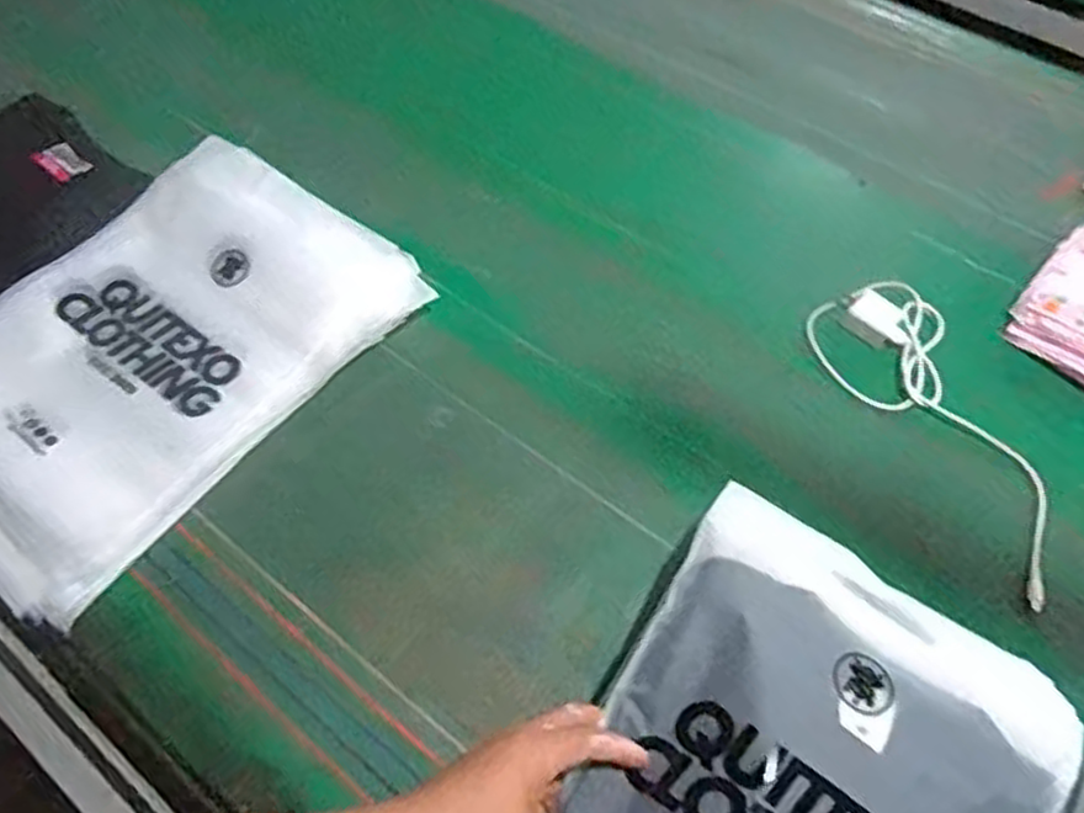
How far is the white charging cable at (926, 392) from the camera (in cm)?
67.8
